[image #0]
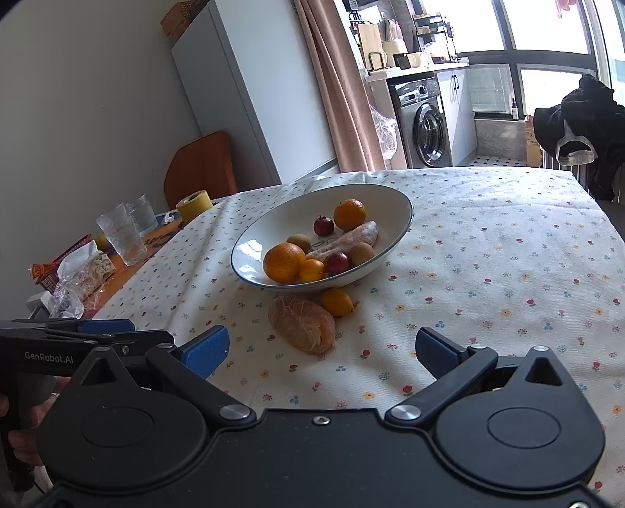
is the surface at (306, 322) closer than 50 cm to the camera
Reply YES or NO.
YES
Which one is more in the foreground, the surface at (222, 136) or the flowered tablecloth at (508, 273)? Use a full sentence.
Of the surface at (222, 136) and the flowered tablecloth at (508, 273), the lower depth value goes to the flowered tablecloth at (508, 273).
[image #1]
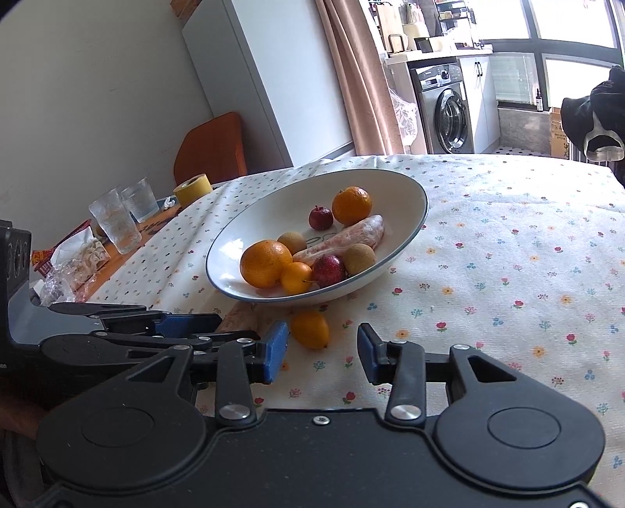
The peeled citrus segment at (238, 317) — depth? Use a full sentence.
The distance from the camera to the peeled citrus segment at (238, 317) is 21.3 cm.
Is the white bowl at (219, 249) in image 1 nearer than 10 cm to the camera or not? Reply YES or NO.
NO
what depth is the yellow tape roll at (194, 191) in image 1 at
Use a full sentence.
The distance from the camera to the yellow tape roll at (194, 191) in image 1 is 54.8 cm.
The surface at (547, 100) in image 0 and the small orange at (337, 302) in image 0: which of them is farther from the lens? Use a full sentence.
Between the surface at (547, 100) in image 0 and the small orange at (337, 302) in image 0, the more distant from the lens is the surface at (547, 100) in image 0.
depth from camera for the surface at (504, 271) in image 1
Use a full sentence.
The surface at (504, 271) in image 1 appears at a camera distance of 18.6 cm.
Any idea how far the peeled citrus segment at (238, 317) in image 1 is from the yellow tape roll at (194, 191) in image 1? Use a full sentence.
A string stretched from the peeled citrus segment at (238, 317) in image 1 to the yellow tape roll at (194, 191) in image 1 would measure 42.9 cm.
